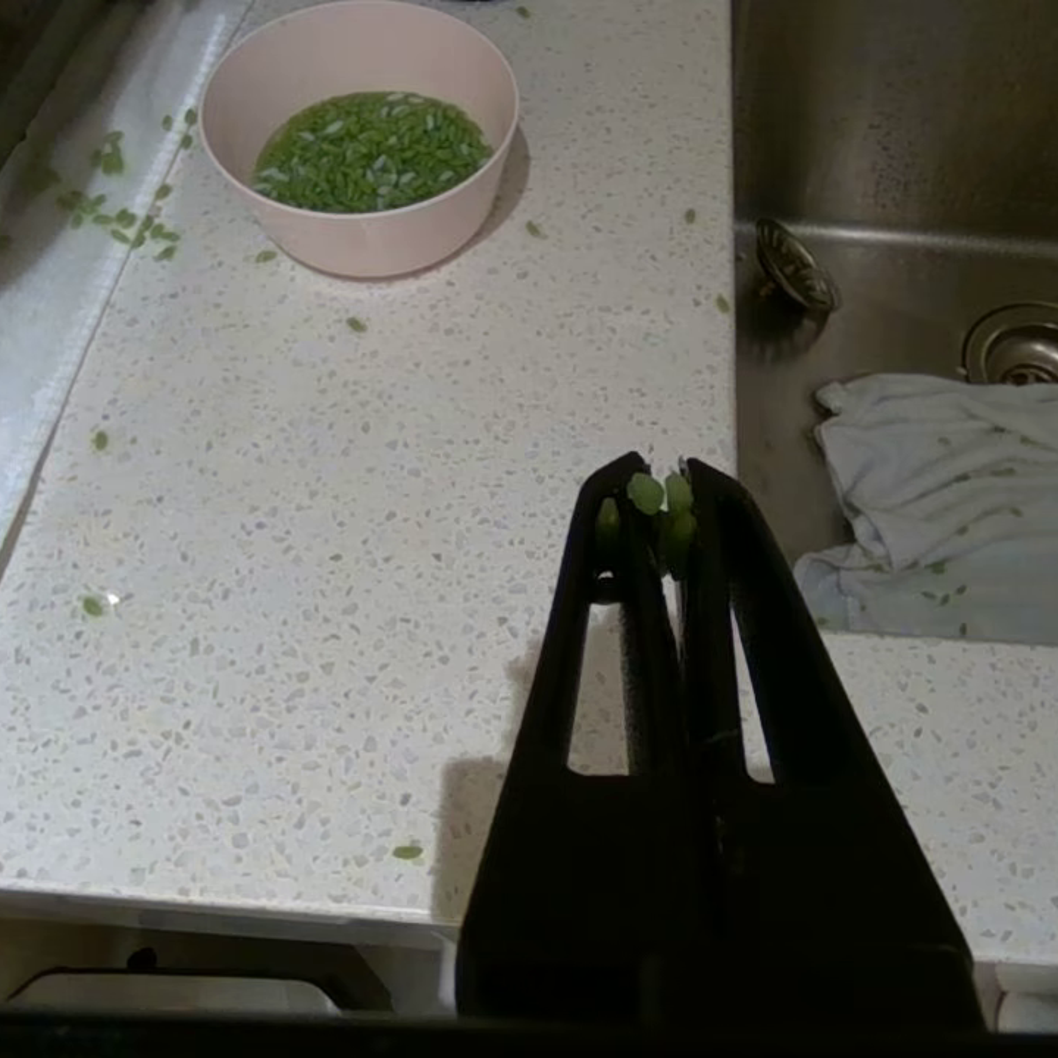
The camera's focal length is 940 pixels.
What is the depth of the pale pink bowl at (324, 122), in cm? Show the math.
Physical size ~ 12.3 cm
Opposite edges: (207, 86), (500, 178)
Size in the image = sqrt((500 - 207)**2 + (178 - 86)**2) = 307 px
Depth = focal length * physical size / size in the image = 940 * 12.3 / 307 = 37.7 cm
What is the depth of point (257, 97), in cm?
38.2
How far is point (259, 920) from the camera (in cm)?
29.4
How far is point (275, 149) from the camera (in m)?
0.387
